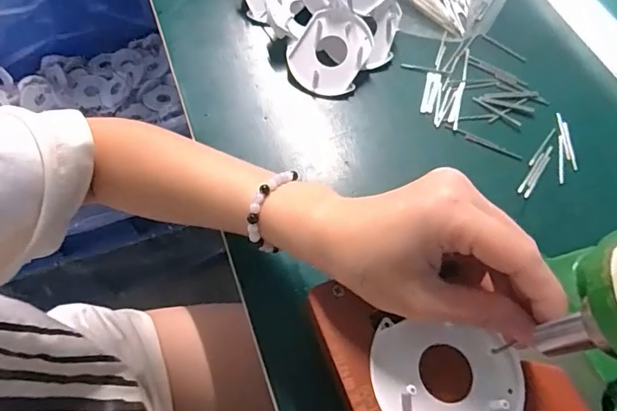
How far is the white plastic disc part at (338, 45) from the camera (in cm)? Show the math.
Endpoints: (358, 16), (307, 90)
True span ≈ 7.5 cm
Apparent span = √((358 - 307)² + (90 - 16)²) = 90 px
Focal length ≈ 470 px
Distance = focal length × true span / apparent span = 470 × 7.5 / 90 = 39.2 cm
